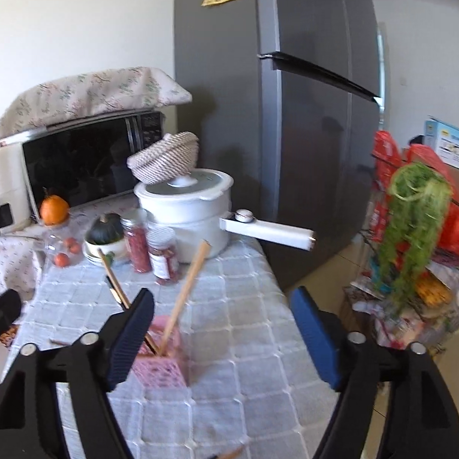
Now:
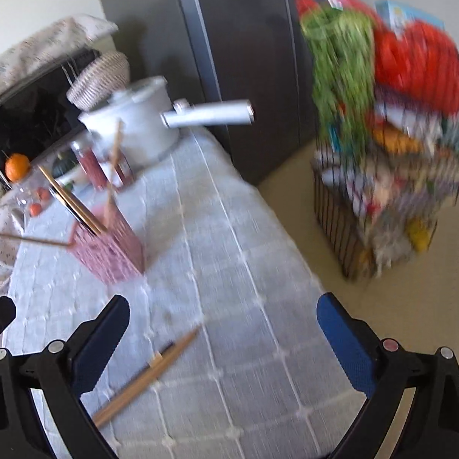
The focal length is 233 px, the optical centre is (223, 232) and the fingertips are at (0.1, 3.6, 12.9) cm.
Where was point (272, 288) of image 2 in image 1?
[312, 420]
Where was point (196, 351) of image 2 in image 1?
out of view
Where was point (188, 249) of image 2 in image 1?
[235, 371]
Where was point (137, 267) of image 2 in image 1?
[185, 382]
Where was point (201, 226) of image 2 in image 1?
[249, 349]
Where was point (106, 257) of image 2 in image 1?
[161, 373]
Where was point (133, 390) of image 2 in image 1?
out of view
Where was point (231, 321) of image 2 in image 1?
[273, 444]
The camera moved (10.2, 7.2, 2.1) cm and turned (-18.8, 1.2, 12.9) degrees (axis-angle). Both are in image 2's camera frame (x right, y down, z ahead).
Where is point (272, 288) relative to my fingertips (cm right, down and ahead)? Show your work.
Match in image 1: (312, 420)
Lens distortion: too large to triangulate
Depth ~ 27.9 cm
Right of the camera ~ 6.1 cm
Down from the camera ~ 6.9 cm
Offset = (right, down, depth) - fingertips = (6.1, 6.9, 27.9) - (0.1, 3.6, 12.9) = (6.0, 3.3, 15.0) cm
Would the fingertips close on that exact spot? no
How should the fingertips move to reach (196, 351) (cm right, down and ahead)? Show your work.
Match in image 1: out of view, so can't triangulate
Depth ~ 24.4 cm
Right of the camera ~ -3.1 cm
Down from the camera ~ 13.8 cm
Offset = (right, down, depth) - fingertips = (-3.1, 13.8, 24.4) - (0.1, 3.6, 12.9) = (-3.2, 10.2, 11.5) cm
Would the fingertips close on that exact spot? no
